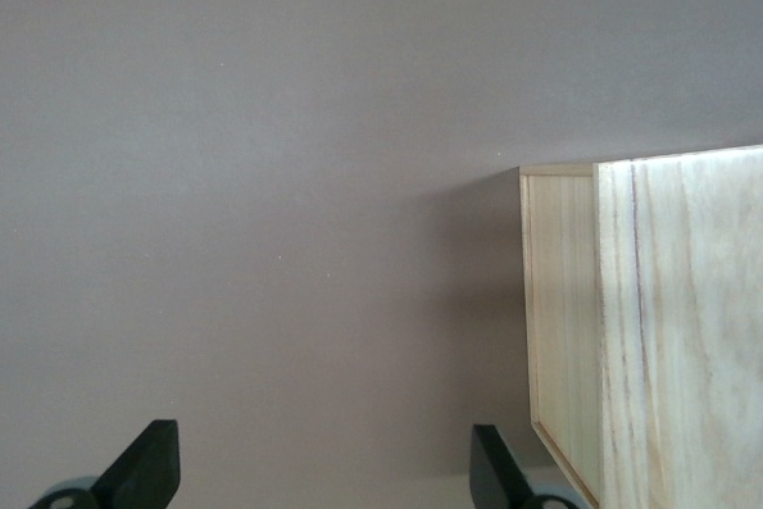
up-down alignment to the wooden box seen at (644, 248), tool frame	up 6 cm
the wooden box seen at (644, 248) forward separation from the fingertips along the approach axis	25 cm
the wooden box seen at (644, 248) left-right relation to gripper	right
